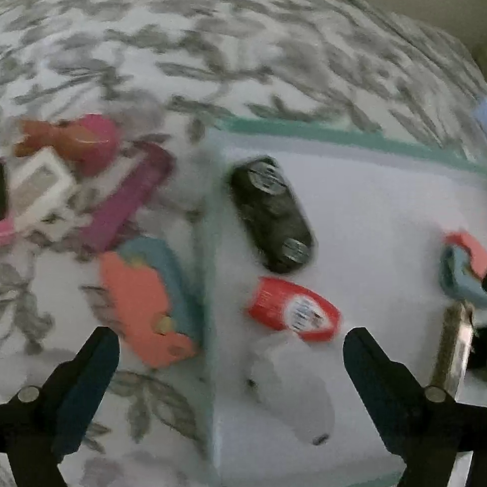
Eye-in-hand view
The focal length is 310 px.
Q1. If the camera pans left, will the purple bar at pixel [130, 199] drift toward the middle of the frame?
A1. yes

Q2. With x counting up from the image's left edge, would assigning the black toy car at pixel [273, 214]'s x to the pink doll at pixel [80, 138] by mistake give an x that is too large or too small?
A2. too large

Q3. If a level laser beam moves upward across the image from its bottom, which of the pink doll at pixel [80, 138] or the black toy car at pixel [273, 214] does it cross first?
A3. the black toy car

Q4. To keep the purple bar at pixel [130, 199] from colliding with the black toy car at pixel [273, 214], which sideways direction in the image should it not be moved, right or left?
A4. right

